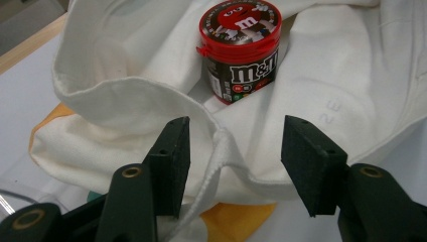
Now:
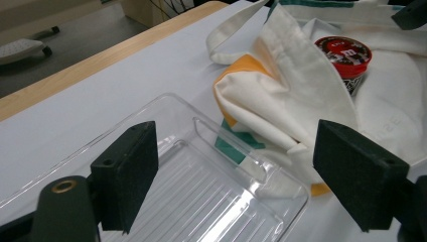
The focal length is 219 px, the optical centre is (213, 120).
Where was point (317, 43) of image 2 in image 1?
[204, 18]
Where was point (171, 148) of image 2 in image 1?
hidden
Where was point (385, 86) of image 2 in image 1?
[314, 60]
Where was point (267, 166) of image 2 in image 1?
hidden
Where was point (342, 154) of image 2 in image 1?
on the gripper
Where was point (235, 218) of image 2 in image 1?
out of view
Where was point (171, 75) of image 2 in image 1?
[51, 96]
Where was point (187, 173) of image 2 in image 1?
out of view
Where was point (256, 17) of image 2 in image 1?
out of view
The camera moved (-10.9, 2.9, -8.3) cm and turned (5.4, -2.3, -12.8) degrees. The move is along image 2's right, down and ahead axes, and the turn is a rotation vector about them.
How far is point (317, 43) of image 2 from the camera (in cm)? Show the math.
In image 1: (204, 18)
Lens distortion: small
Corrected for the turn = (204, 18) rotated by (-5.4, 2.3, 12.8) degrees = (233, 43)
Shift in x = 233 - 317 = -84 px
Pixels from centre = 233 - 213 = 20 px
Depth = (focal length * move right - pixels from centre * move ahead) / shift = (219 * (-10.9) - 20 * (-8.3)) / (-84) = (-2387.1 - (-166)) / (-84) = -2221.1 / (-84) = 26.4 cm
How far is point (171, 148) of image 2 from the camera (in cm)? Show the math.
In image 1: hidden, so can't triangulate
Estimated depth ≈ 26.2 cm
